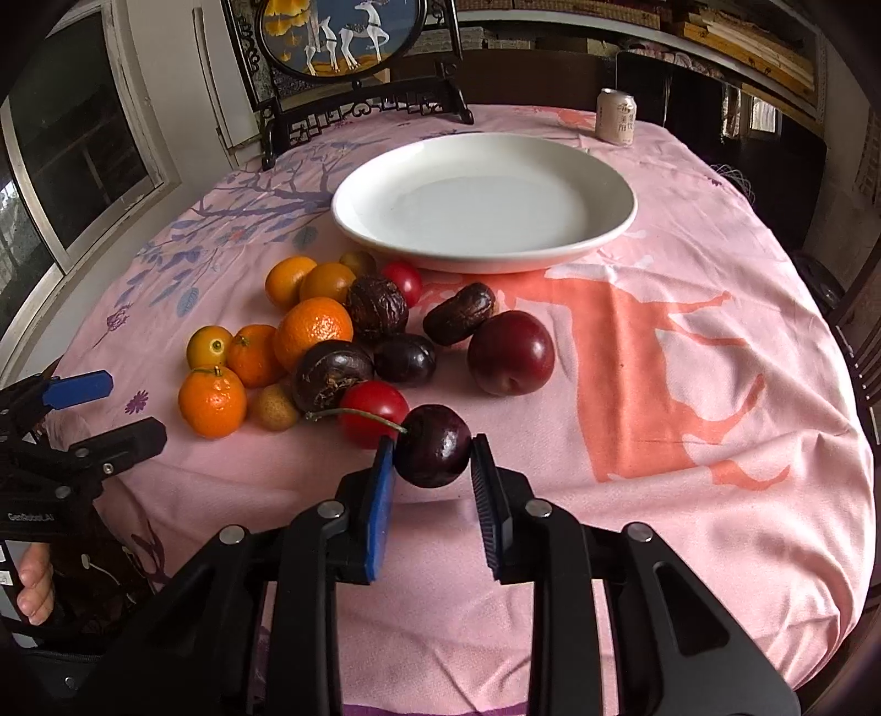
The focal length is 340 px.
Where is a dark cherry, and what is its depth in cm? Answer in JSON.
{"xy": [433, 453], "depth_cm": 11.2}
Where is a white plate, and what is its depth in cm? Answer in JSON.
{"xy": [475, 202], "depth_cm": 27.0}
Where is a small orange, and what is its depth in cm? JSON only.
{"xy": [319, 319], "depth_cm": 15.7}
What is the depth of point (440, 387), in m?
0.168
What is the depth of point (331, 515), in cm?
7.3
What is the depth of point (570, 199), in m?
0.260
